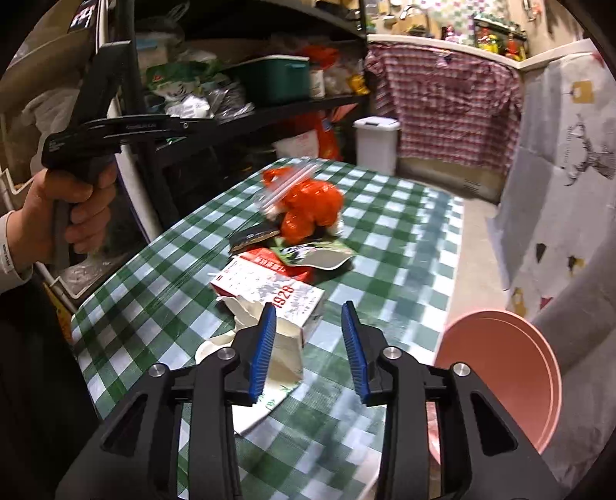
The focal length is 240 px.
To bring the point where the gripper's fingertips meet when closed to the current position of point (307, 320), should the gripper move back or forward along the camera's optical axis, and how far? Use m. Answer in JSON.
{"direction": "forward", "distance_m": 0.083}

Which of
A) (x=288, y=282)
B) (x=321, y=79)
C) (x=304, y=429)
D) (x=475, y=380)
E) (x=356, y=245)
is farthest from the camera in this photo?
(x=321, y=79)

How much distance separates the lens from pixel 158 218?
41.4 centimetres

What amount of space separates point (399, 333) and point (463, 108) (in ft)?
3.903

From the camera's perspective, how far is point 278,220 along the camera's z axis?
340 millimetres

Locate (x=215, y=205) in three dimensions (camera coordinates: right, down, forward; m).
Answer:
(-0.196, -0.098, 0.465)

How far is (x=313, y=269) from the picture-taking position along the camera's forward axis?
11.31 inches

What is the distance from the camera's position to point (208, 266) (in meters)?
0.324

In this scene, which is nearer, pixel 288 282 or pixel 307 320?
pixel 307 320

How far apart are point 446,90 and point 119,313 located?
1412mm

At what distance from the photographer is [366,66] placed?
0.899m

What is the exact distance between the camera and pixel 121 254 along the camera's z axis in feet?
1.336

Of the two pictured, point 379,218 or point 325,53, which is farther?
point 325,53

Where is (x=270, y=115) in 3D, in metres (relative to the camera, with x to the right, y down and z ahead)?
(-0.100, -0.361, 0.545)

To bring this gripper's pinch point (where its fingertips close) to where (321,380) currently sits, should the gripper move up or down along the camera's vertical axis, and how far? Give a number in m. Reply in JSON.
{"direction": "down", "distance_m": 0.083}

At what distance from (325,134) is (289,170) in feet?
2.429

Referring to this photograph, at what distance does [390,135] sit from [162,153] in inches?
38.55

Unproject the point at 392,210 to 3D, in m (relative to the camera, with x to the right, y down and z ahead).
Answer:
(0.155, -0.076, 0.410)

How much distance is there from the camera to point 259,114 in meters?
0.515

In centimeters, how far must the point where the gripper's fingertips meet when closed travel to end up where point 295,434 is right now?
12.3

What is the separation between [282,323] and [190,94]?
539mm

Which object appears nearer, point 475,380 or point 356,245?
point 475,380

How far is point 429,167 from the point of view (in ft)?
3.784

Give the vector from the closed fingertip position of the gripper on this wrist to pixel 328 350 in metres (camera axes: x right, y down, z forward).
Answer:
(0.019, 0.062, 0.092)

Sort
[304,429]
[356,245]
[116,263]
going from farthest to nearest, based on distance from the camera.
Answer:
[116,263]
[356,245]
[304,429]

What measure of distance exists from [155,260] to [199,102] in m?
0.350

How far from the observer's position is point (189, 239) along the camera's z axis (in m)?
0.381
